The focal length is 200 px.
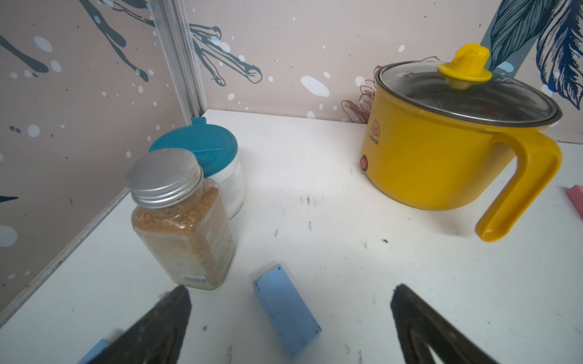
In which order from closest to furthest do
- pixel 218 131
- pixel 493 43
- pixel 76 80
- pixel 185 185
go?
pixel 185 185 → pixel 218 131 → pixel 76 80 → pixel 493 43

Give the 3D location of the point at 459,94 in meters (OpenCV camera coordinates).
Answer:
(0.160, -0.074, 0.193)

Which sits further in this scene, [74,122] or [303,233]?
[74,122]

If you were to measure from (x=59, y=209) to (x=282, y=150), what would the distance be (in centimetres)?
29.7

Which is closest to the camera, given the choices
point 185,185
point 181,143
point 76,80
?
point 185,185

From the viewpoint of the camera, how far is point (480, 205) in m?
0.267

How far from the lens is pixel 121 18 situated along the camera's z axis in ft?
0.993

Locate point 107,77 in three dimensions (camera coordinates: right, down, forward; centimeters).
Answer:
(-26.1, -13.5, 29.3)

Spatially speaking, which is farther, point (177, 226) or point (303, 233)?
point (303, 233)

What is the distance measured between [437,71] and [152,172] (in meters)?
0.287

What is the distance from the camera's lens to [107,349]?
0.201 feet

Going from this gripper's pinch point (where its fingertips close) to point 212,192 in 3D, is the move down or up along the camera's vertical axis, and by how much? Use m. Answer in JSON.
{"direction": "up", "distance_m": 0.040}

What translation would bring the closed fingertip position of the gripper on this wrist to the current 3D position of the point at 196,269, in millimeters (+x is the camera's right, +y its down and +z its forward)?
(-74, 17, 66)

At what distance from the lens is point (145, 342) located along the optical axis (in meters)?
0.067

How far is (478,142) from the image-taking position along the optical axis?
0.179 m

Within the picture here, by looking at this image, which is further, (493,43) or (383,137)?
(493,43)

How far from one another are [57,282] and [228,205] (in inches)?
6.36

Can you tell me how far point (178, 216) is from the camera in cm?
13.2

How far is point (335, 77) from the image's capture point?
414 millimetres

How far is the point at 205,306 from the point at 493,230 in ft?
0.902

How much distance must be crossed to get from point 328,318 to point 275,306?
1.84 inches

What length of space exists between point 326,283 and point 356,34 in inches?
15.25

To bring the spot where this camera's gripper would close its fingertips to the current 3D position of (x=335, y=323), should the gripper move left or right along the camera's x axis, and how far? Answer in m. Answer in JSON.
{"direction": "right", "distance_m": 0.037}

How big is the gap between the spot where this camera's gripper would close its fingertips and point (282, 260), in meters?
0.116

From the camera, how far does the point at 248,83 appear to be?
44.3 cm

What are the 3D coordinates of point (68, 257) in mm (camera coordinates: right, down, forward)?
(-219, 74, 203)

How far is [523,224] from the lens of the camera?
24.7 centimetres
